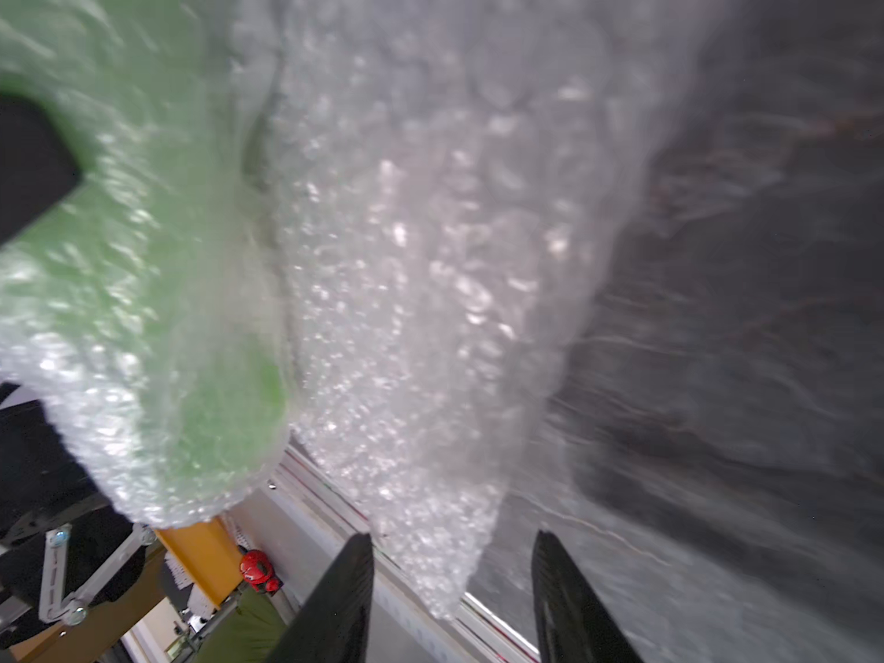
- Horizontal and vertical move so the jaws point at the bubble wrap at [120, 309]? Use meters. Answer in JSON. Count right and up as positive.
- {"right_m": -0.082, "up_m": 0.051}
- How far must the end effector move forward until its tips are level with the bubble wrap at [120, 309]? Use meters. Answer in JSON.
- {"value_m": 0.026}
